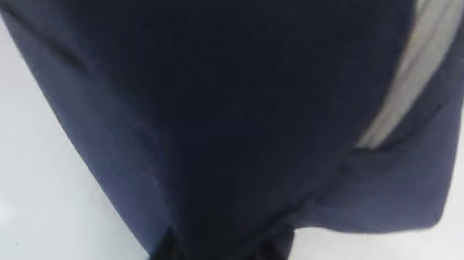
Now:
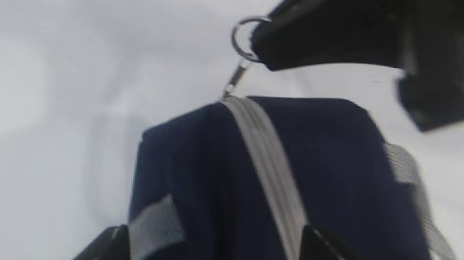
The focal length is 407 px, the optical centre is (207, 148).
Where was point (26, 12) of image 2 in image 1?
out of view
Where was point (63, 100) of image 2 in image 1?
out of view
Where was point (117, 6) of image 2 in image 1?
out of view
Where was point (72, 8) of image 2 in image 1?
out of view
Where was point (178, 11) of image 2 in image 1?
out of view
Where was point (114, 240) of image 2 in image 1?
on the gripper
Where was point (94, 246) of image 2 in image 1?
on the gripper
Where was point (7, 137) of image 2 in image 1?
out of view
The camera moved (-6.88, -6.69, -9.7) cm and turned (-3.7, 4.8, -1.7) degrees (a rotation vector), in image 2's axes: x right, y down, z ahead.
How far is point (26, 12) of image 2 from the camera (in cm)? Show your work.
Match in image 1: out of view, so can't triangulate
Estimated depth: about 46.0 cm
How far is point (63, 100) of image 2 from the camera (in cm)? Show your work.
Match in image 1: out of view, so can't triangulate
Estimated depth: about 42.4 cm
